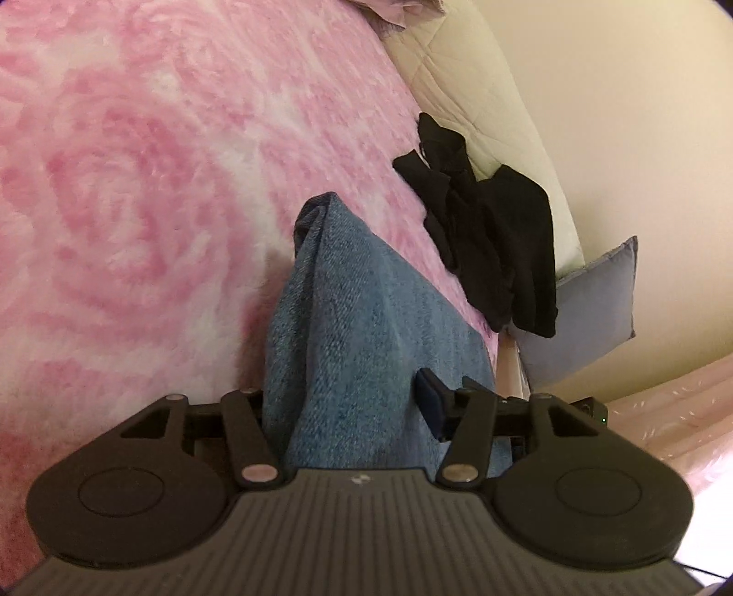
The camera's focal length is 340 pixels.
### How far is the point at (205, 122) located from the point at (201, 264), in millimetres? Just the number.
82

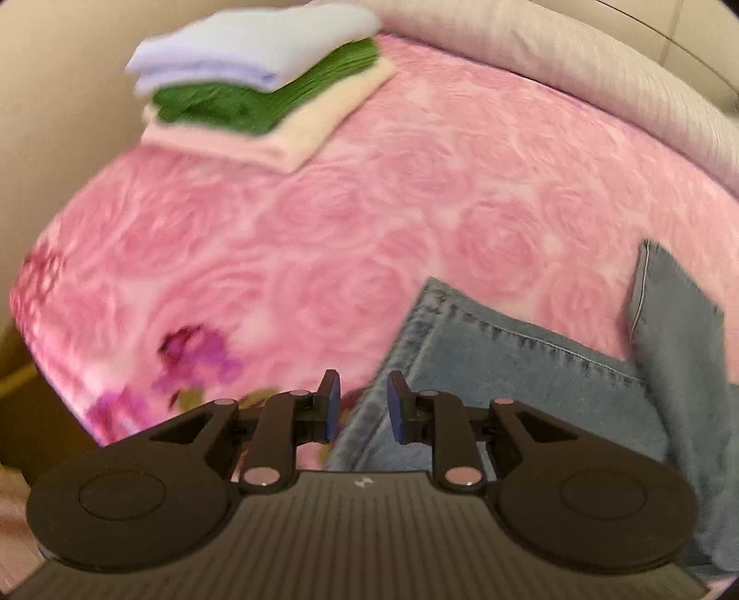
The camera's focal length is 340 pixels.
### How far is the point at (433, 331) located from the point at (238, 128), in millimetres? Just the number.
264

